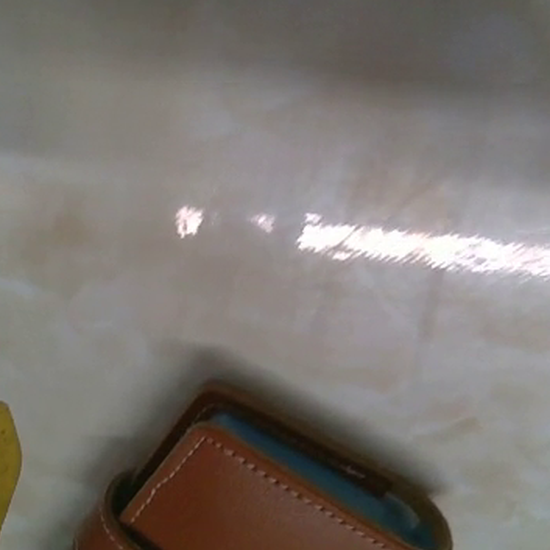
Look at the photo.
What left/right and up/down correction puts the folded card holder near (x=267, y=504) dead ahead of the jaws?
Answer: Move 1.0 cm left and 5.6 cm down.
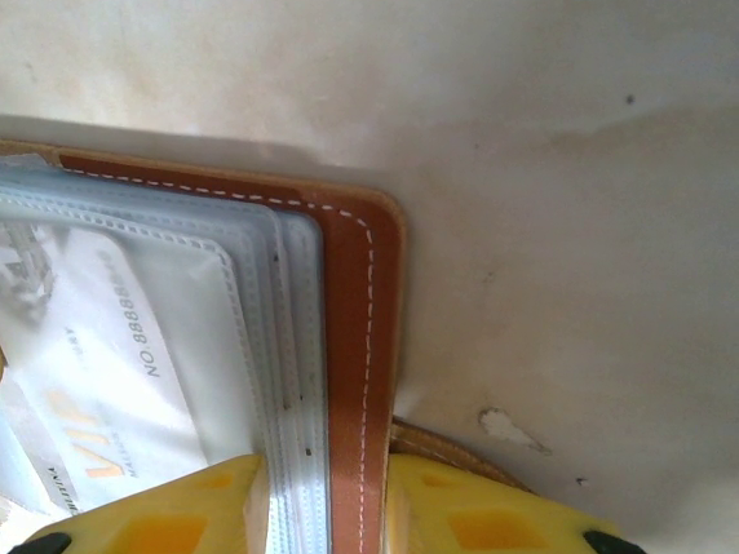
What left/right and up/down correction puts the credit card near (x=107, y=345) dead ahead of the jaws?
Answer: Move 3.8 cm left and 2.5 cm up.
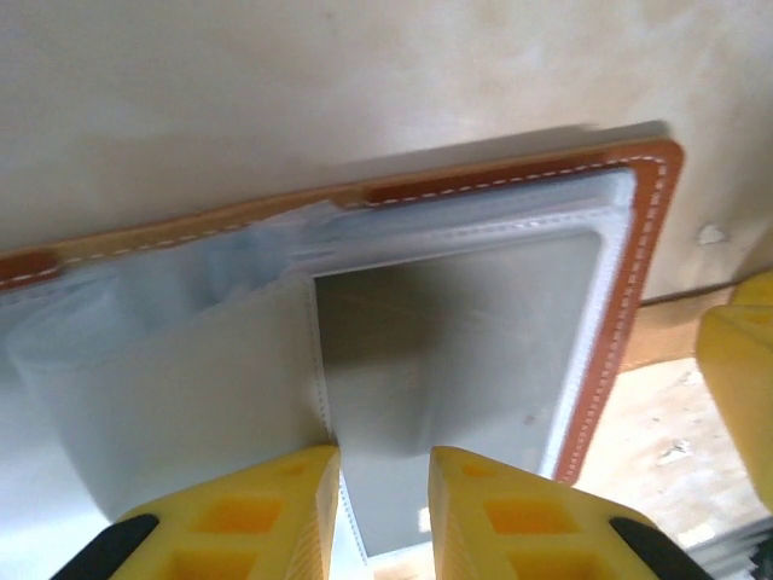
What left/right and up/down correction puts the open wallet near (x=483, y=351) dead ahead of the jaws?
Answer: Move 2.0 cm right and 2.0 cm up.
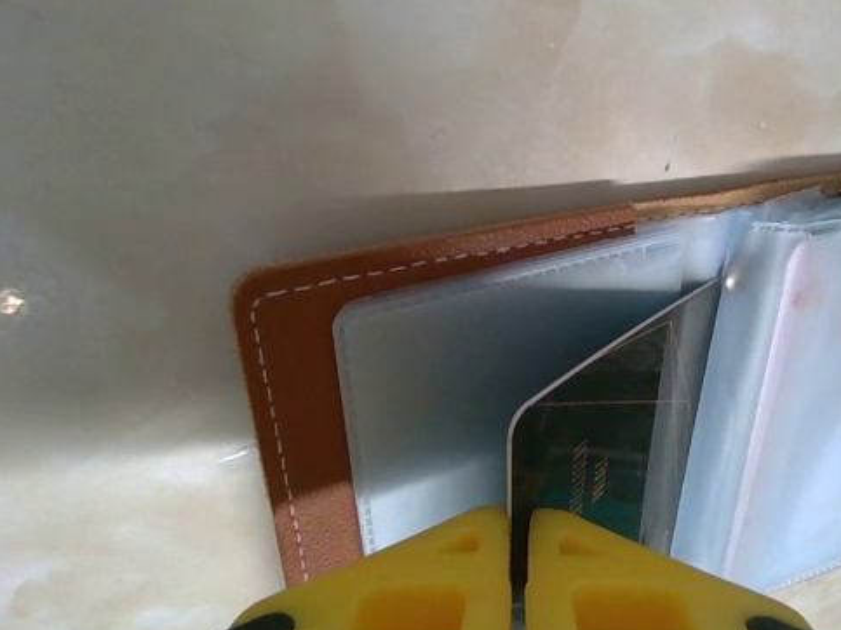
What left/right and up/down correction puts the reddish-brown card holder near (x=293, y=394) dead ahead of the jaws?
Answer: Move 3.1 cm left and 1.9 cm up.
